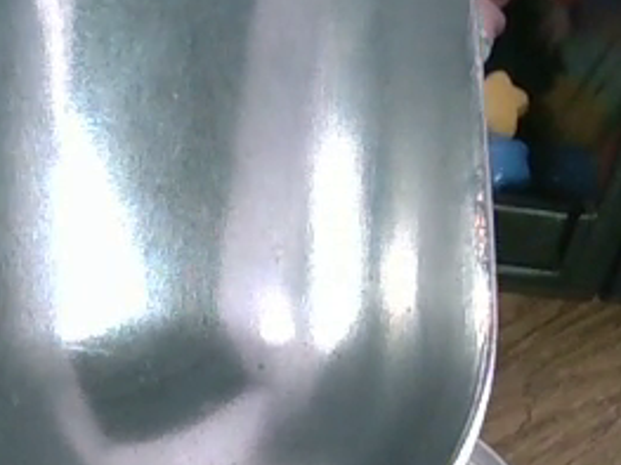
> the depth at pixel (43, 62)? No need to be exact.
The distance from the camera to pixel (43, 62) is 12cm.
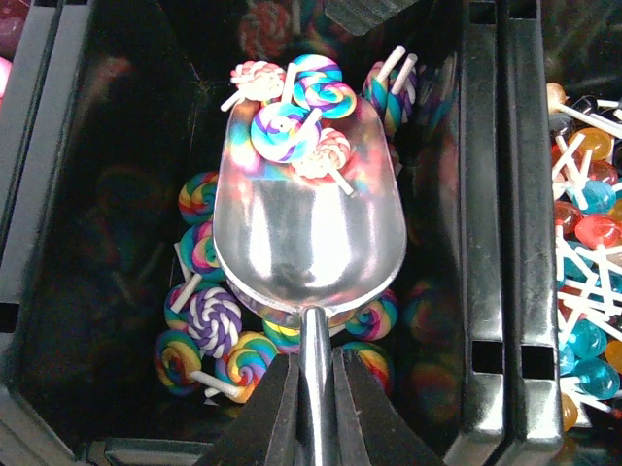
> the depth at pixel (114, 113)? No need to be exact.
The distance from the camera to pixel (114, 113) is 12cm.
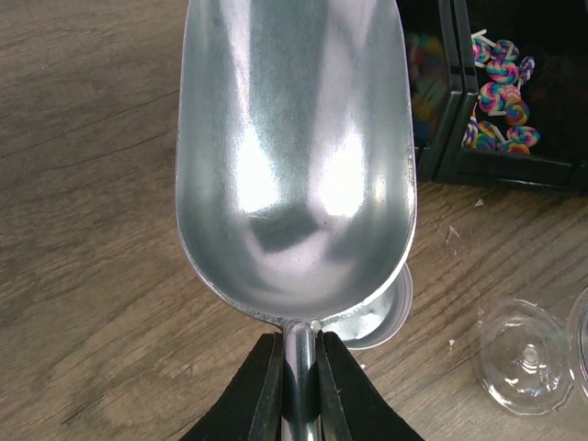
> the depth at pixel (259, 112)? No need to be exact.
The distance from the camera to pixel (259, 112) is 12cm.
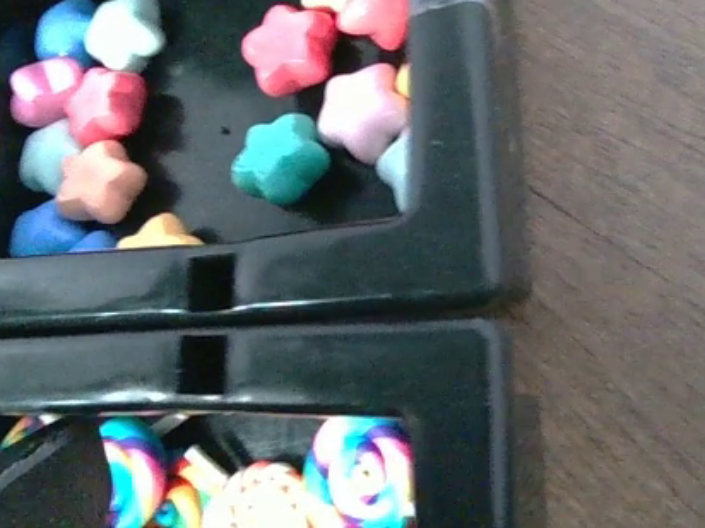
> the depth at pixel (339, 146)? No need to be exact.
The distance from the camera to pixel (339, 146) is 16cm.
